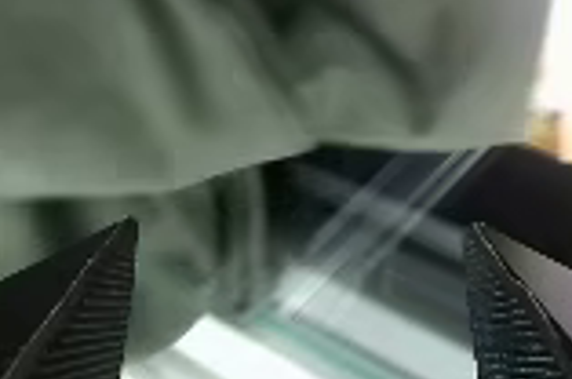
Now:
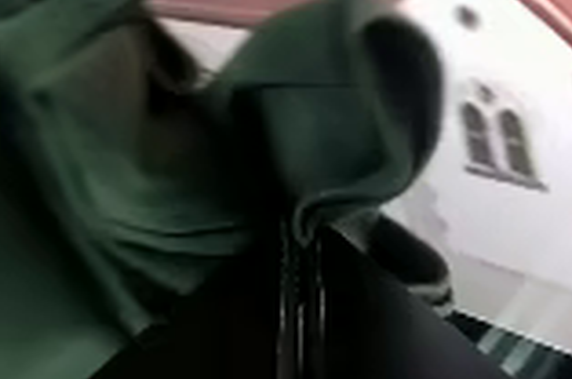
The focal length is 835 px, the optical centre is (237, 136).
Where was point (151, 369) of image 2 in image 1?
on the gripper
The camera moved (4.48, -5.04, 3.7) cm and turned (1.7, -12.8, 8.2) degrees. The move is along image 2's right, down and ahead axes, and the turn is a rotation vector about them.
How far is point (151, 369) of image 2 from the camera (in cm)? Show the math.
Match in image 1: it moves with the camera, so can't triangulate
Depth by eye ≈ 10.8 cm
